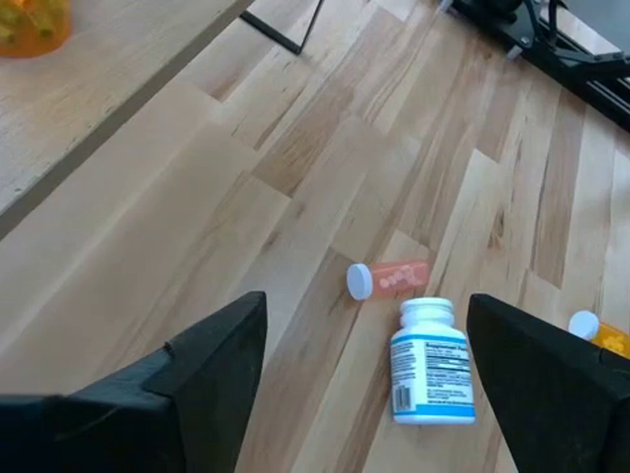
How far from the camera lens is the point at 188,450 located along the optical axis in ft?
0.20

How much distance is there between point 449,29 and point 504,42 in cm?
7.9

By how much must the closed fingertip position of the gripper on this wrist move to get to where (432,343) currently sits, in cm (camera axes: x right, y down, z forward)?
(6.4, 5.3, 17.6)

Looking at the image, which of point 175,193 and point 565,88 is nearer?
point 175,193

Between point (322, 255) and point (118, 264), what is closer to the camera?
point (118, 264)

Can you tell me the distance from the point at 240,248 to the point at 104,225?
9.0 cm

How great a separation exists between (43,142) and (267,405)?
197 millimetres

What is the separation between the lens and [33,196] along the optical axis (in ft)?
0.47

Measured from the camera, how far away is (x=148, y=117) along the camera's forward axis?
0.33 metres

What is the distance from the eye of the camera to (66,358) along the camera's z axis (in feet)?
0.81

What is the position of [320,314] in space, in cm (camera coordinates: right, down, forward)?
(0.5, 5.7, 30.9)

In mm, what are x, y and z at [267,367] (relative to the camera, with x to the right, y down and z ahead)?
(-31, 86, 281)

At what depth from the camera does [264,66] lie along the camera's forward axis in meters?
0.39

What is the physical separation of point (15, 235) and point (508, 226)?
1.307 feet

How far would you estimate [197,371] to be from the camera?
0.07 metres

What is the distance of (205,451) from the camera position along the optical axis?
0.07m

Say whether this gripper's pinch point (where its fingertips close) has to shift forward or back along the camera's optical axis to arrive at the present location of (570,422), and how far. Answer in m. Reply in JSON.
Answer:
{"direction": "back", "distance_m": 0.042}

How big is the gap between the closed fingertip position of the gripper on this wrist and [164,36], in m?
0.15

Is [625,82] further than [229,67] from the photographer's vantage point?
Yes

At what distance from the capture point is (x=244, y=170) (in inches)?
13.32

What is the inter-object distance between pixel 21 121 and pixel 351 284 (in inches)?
8.95

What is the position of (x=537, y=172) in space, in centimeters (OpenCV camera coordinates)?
(24.6, -7.0, 45.5)

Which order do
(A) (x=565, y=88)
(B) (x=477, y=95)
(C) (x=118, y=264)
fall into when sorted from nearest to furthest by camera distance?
(C) (x=118, y=264) → (B) (x=477, y=95) → (A) (x=565, y=88)

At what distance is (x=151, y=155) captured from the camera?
318 mm

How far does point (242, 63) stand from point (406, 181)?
0.18 m

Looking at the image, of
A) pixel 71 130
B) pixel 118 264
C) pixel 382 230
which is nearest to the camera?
pixel 71 130

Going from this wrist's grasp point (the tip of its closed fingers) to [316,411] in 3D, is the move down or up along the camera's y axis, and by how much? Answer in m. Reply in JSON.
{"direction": "down", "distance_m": 0.096}
